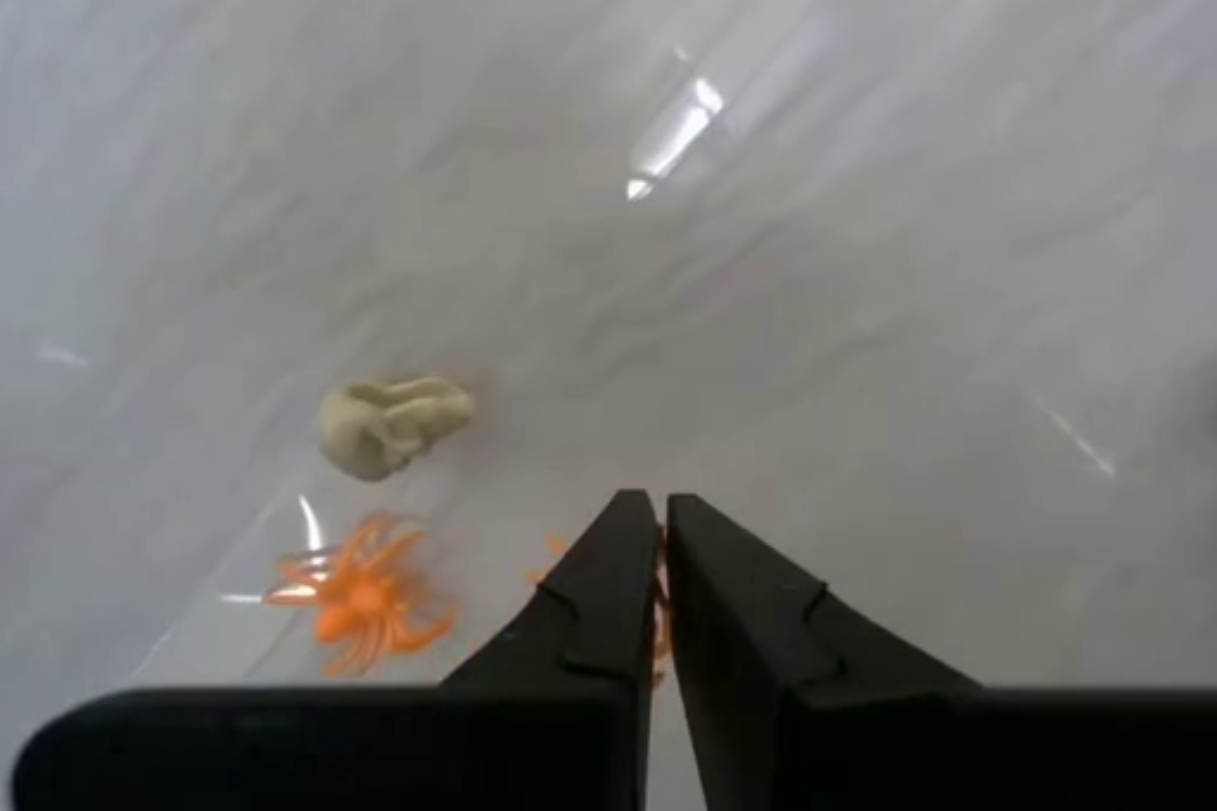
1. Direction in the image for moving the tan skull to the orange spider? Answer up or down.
down
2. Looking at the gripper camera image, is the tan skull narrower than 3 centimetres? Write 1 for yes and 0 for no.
1
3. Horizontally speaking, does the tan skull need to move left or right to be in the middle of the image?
right
